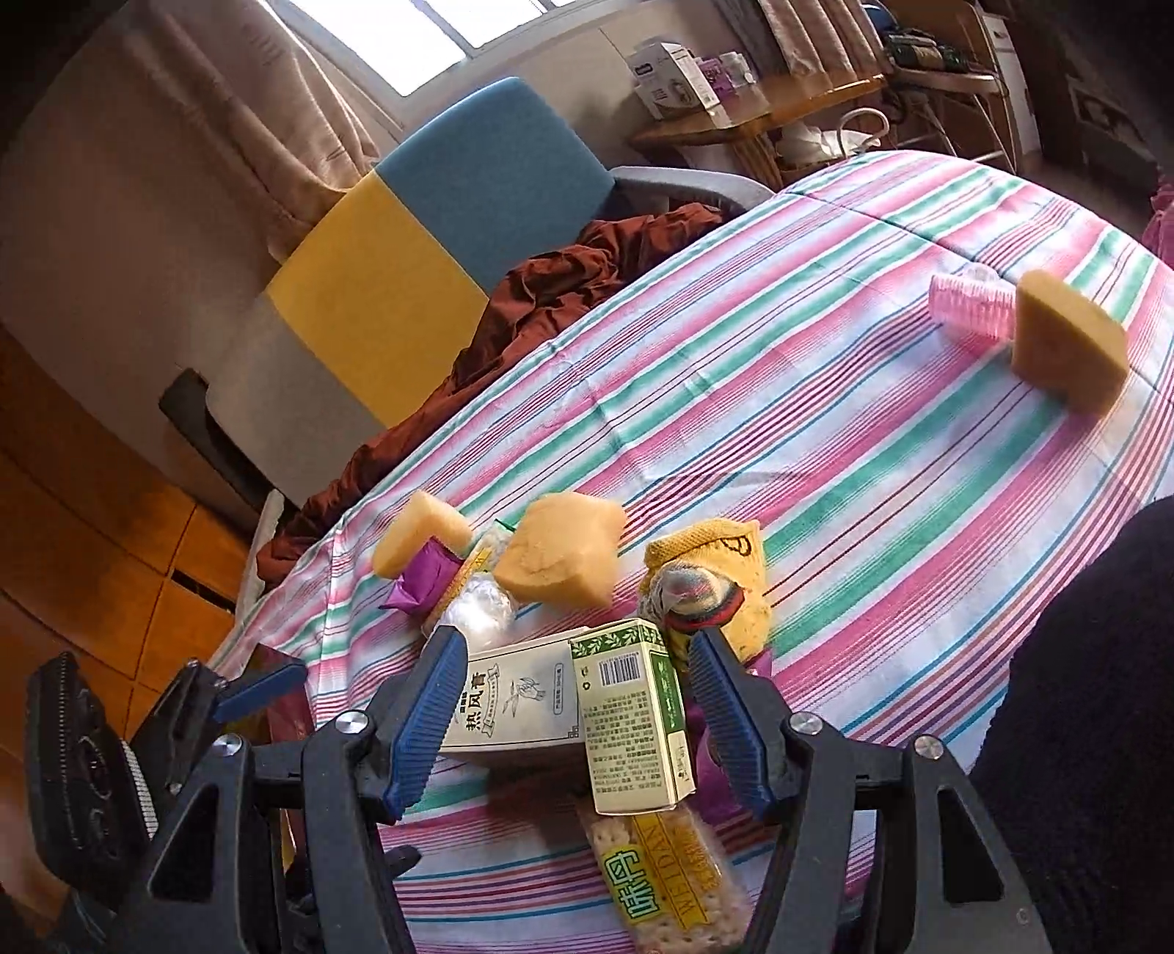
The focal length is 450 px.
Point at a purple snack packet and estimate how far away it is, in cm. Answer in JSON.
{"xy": [430, 571], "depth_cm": 29.6}
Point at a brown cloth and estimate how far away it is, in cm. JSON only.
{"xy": [552, 289], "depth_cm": 58.5}
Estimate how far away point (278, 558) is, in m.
0.651
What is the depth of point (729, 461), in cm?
25.6
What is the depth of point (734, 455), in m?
0.257
